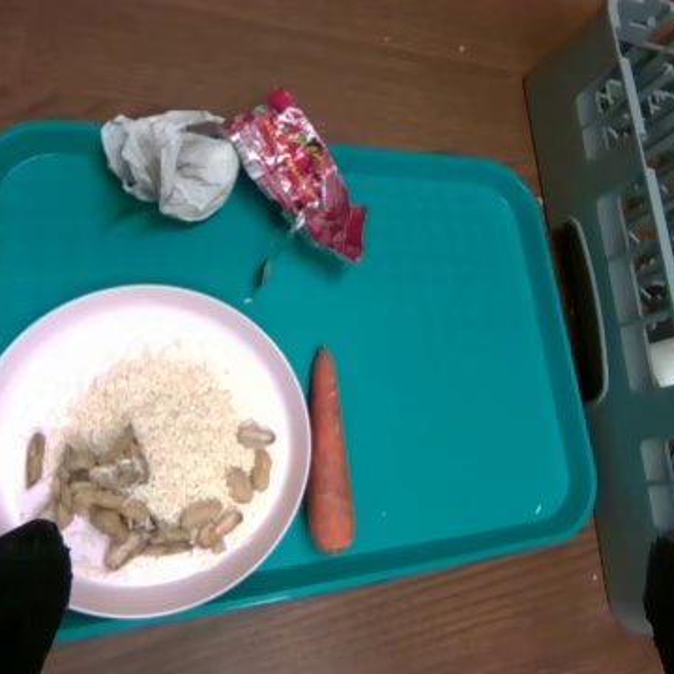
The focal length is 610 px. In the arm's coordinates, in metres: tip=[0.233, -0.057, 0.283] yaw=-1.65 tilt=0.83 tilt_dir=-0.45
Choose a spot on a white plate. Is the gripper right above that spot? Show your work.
White plate: at (92, 330)
Where the gripper would land: (172, 531)
Error right in the picture ≈ -0.056 m
Error up in the picture ≈ 0.112 m
Picture right, in the arm's axes = (cos(yaw), sin(yaw)) = (cos(-1.65), sin(-1.65)) = (-0.079, -0.997)
Picture up, in the arm's axes = (-sin(yaw), cos(yaw)) = (0.997, -0.079)
Move = error right × picture right + error up × picture up = -0.056 × (-0.079, -0.997) + 0.112 × (0.997, -0.079) = (0.116, 0.047) m
New position = tip + move = (0.233, -0.057) + (0.116, 0.047) = (0.349, -0.010) m
Distance to move = √(0.116² + 0.047²) = 0.125 m
Lined up (within 0.02 m)? 0.125 ≥ 0.02, so no
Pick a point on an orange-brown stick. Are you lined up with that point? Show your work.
Orange-brown stick: at (330, 495)
Where the gripper would land: (172, 531)
Error right in the picture ≈ 0.091 m
Error up in the picture ≈ 0.022 m
Picture right, in the arm's axes = (cos(yaw), sin(yaw)) = (cos(-1.65), sin(-1.65)) = (-0.079, -0.997)
Picture up, in the arm's axes = (-sin(yaw), cos(yaw)) = (0.997, -0.079)
Move = error right × picture right + error up × picture up = 0.091 × (-0.079, -0.997) + 0.022 × (0.997, -0.079) = (0.015, -0.092) m
New position = tip + move = (0.233, -0.057) + (0.015, -0.092) = (0.248, -0.149) m
Distance to move = √(0.015² + (-0.092)²) = 0.093 m
Lined up (within 0.02 m)? 0.093 ≥ 0.02, so no
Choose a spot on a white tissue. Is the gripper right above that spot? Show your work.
White tissue: at (173, 165)
Where the gripper would land: (172, 531)
Error right in the picture ≈ -0.023 m
Error up in the picture ≈ 0.206 m
Picture right, in the arm's axes = (cos(yaw), sin(yaw)) = (cos(-1.65), sin(-1.65)) = (-0.079, -0.997)
Picture up, in the arm's axes = (-sin(yaw), cos(yaw)) = (0.997, -0.079)
Move = error right × picture right + error up × picture up = -0.023 × (-0.079, -0.997) + 0.206 × (0.997, -0.079) = (0.207, 0.007) m
New position = tip + move = (0.233, -0.057) + (0.207, 0.007) = (0.440, -0.050) m
Distance to move = √(0.207² + 0.007²) = 0.207 m
Lined up (within 0.02 m)? 0.207 ≥ 0.02, so no
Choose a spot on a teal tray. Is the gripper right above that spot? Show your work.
Teal tray: at (435, 319)
Where the gripper would land: (172, 531)
Error right in the picture ≈ 0.178 m
Error up in the picture ≈ 0.154 m
Picture right, in the arm's axes = (cos(yaw), sin(yaw)) = (cos(-1.65), sin(-1.65)) = (-0.079, -0.997)
Picture up, in the arm's axes = (-sin(yaw), cos(yaw)) = (0.997, -0.079)
Move = error right × picture right + error up × picture up = 0.178 × (-0.079, -0.997) + 0.154 × (0.997, -0.079) = (0.139, -0.190) m
New position = tip + move = (0.233, -0.057) + (0.139, -0.190) = (0.372, -0.247) m
Distance to move = √(0.139² + (-0.190)²) = 0.235 m
Lined up (within 0.02 m)? 0.235 ≥ 0.02, so no
